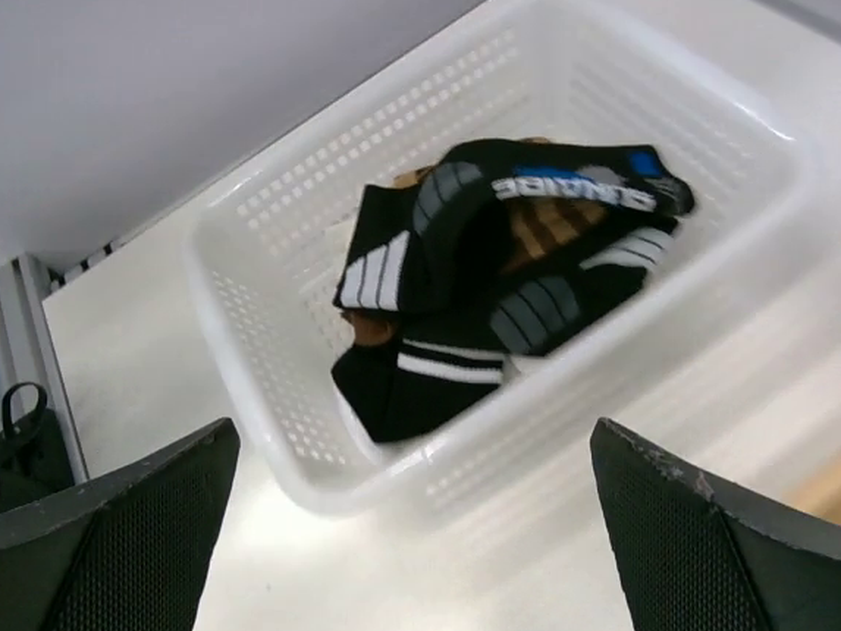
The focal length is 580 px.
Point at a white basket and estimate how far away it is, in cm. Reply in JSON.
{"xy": [559, 68], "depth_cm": 44.3}
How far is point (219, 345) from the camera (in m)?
0.36
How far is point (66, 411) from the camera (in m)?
0.50
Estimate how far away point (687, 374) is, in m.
0.38
